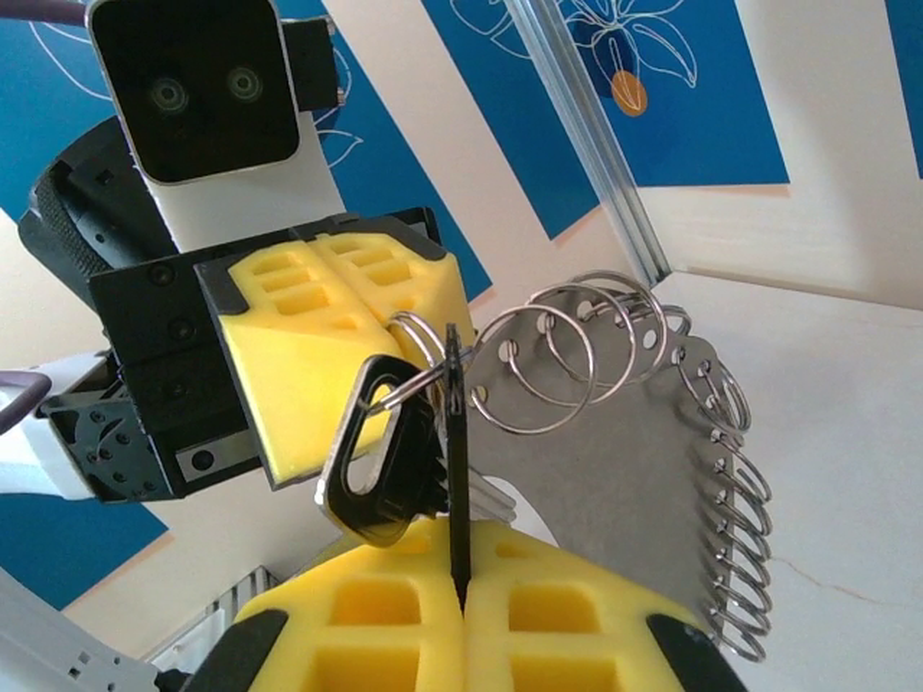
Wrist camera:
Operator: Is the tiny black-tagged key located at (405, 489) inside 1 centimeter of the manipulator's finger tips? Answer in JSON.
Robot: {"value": false}
